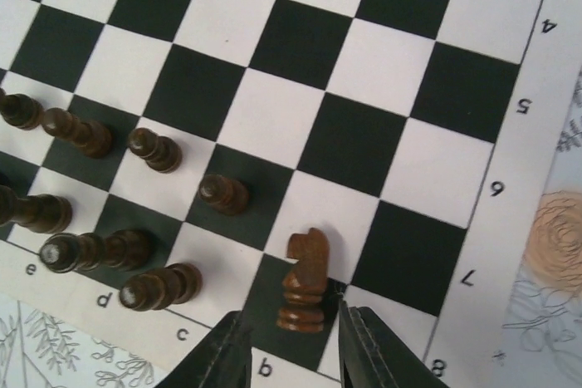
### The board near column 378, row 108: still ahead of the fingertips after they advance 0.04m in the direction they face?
Yep

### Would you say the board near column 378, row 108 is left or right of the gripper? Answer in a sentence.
From the hand's current position, the board near column 378, row 108 is to the right.

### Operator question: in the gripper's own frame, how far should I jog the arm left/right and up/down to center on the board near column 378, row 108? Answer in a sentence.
The sideways and vertical offset from the gripper's axis to the board near column 378, row 108 is 0.031m to the right and 0.043m up.

